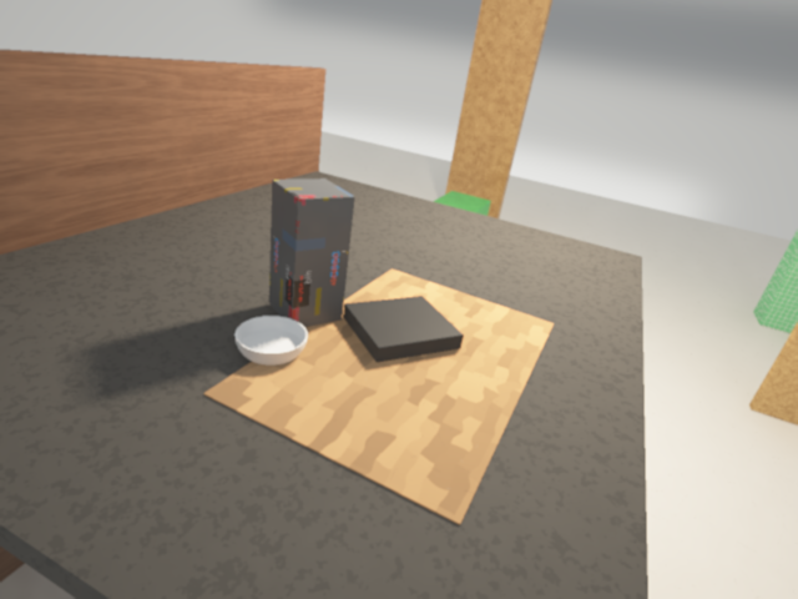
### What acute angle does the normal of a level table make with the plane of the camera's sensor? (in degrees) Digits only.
27

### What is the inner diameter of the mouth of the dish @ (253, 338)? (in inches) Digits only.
3.3

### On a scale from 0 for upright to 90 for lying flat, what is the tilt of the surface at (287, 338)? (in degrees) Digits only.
88

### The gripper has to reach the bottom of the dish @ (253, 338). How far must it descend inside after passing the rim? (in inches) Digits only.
0.7

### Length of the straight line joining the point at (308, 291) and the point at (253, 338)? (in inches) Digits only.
3.6

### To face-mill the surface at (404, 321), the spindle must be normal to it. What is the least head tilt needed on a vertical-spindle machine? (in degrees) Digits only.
0

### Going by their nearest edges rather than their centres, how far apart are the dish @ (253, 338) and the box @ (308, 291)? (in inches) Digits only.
0.3

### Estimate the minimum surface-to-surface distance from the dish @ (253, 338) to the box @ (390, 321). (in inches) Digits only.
2.9

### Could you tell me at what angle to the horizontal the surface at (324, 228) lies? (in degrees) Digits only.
90

